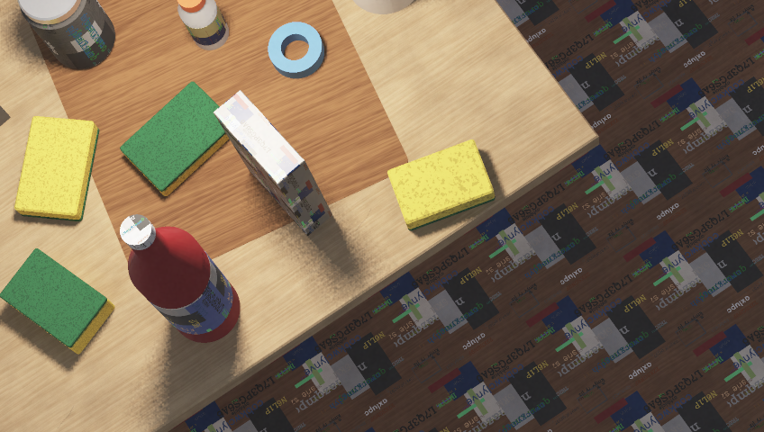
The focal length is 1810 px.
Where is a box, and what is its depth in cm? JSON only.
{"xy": [273, 162], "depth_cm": 181.8}
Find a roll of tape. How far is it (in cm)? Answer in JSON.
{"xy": [290, 36], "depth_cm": 204.3}
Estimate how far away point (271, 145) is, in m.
1.824
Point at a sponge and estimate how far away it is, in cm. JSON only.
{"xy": [57, 168], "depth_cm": 201.9}
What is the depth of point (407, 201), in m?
1.952
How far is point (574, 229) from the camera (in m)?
2.875
